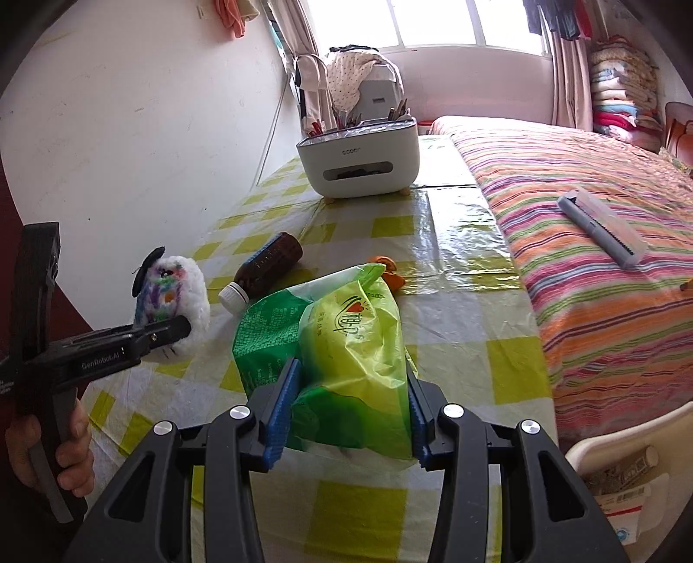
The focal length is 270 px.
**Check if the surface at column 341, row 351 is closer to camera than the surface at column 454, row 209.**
yep

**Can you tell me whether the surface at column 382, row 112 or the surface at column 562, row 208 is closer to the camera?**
the surface at column 562, row 208

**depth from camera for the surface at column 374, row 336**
11.1 cm

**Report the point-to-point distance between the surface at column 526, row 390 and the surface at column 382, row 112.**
208.3 cm

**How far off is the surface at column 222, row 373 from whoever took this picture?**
22.8 cm

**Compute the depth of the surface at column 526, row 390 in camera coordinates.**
15.0 cm

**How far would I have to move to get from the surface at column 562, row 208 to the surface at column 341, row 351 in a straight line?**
39.0 cm

